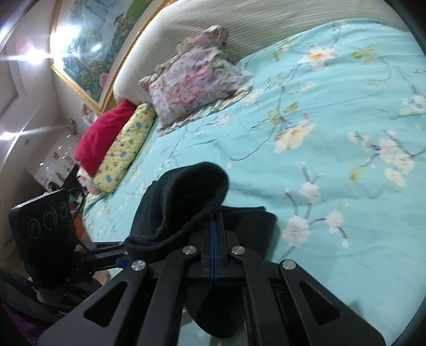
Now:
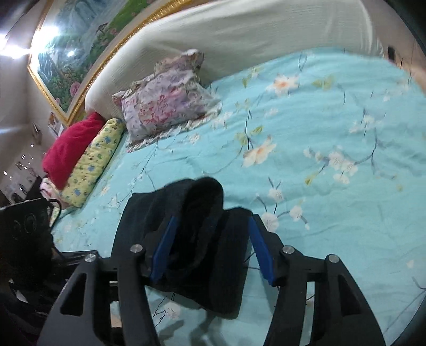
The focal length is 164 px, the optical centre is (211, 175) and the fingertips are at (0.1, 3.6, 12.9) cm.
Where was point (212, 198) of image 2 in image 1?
[214, 191]
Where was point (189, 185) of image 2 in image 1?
[177, 175]
